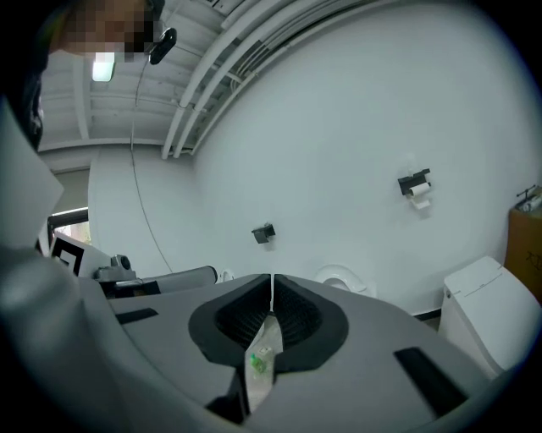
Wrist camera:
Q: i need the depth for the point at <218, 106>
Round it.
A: The camera is 132 centimetres from the point at <218, 106>.
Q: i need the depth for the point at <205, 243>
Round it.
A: The camera is 172 centimetres from the point at <205, 243>.
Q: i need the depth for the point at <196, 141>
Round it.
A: The camera is 177 centimetres from the point at <196, 141>.
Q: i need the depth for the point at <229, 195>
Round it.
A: The camera is 137 centimetres from the point at <229, 195>.
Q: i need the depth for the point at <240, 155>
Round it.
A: The camera is 117 centimetres from the point at <240, 155>.
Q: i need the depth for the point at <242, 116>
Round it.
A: The camera is 109 centimetres from the point at <242, 116>.
